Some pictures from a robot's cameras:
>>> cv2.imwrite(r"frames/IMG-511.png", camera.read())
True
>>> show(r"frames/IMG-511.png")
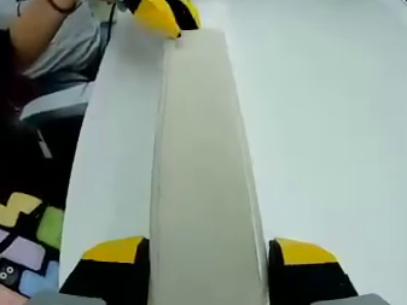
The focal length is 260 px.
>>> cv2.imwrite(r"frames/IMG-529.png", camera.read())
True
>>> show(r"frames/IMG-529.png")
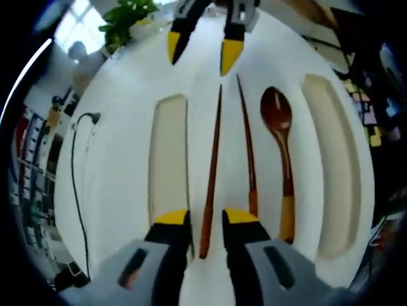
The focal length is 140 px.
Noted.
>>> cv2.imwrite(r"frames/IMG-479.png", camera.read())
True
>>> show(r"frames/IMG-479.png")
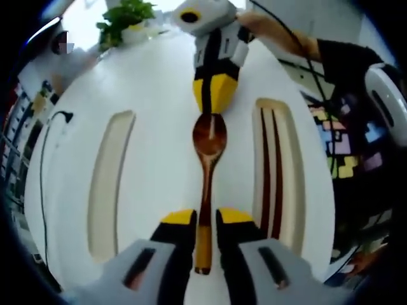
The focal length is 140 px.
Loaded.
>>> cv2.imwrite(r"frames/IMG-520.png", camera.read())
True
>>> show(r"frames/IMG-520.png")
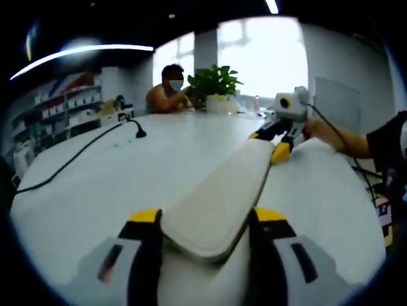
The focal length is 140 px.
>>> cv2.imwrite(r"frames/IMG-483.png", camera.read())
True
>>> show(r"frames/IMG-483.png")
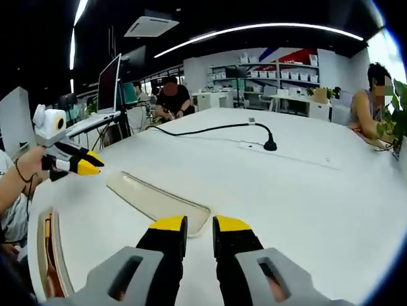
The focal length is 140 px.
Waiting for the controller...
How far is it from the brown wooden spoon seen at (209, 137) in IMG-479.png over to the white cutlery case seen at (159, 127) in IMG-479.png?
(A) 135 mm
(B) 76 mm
(B)

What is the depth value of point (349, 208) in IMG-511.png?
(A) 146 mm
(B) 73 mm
(A)

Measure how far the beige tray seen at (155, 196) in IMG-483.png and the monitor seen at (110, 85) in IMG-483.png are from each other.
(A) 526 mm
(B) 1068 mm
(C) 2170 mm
(A)

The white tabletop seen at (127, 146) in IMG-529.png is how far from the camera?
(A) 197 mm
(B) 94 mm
(A)

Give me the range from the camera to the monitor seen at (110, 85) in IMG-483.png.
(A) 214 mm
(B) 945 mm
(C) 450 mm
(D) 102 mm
(C)

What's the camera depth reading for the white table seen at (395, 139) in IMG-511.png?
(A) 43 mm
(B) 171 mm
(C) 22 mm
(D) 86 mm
(B)

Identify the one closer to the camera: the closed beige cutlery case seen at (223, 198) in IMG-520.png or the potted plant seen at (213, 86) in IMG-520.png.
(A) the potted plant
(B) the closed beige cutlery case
(B)

